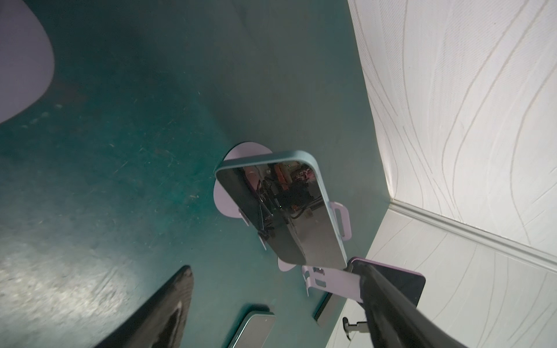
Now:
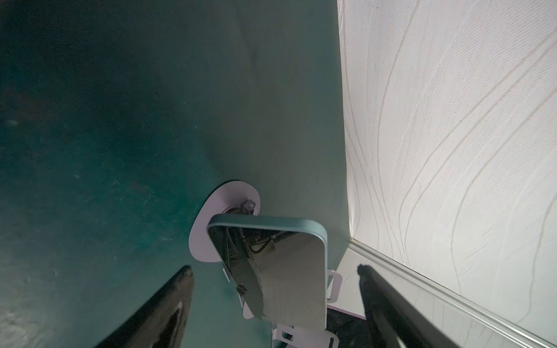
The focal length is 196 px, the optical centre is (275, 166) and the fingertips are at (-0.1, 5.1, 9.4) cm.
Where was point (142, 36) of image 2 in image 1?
[135, 17]
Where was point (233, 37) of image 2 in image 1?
out of view
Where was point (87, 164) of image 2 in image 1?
[117, 134]
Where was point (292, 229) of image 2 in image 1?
[283, 160]
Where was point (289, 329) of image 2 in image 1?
[320, 276]
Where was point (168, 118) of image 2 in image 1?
[173, 88]
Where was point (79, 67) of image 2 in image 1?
[92, 53]
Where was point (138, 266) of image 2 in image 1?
[175, 219]
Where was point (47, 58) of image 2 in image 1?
[69, 50]
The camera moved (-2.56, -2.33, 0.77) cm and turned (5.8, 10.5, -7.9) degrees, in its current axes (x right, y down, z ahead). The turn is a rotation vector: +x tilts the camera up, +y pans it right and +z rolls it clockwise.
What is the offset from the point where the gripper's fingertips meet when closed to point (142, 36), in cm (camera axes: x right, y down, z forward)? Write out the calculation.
Match in image 1: (135, 17)
Lens distortion: small
With the camera's turn undone = (135, 17) rotated by (-5.8, -10.5, 7.9) degrees = (111, 6)
Shift in x = 111 − 142 = -31 px
Pixels from centre = 111 − 275 = -164 px
Depth = (focal length × move right − pixels from centre × move ahead) ÷ shift = (196 × (-2.56) − (-164) × 0.77) ÷ (-31) = (-501.76 − (-126.28)) ÷ (-31) = -375.48 ÷ (-31) = 12.1 cm
Right of the camera ≈ -8.3 cm
Down from the camera ≈ -7.5 cm
From the fingertips = (right, down, depth) − fingertips = (-8.3, -7.5, 12.1) − (-0.1, 5.1, 9.4) = (-8.2, -12.6, 2.7) cm
Between the fingers? no
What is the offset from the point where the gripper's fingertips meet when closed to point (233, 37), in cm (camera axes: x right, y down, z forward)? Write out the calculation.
Match in image 1: out of view, so can't triangulate
Depth by eye ≈ 15.5 cm
Right of the camera ≈ -3.3 cm
Down from the camera ≈ -9.5 cm
From the fingertips = (right, down, depth) − fingertips = (-3.3, -9.5, 15.5) − (-0.1, 5.1, 9.4) = (-3.2, -14.6, 6.1) cm
Between the fingers? no
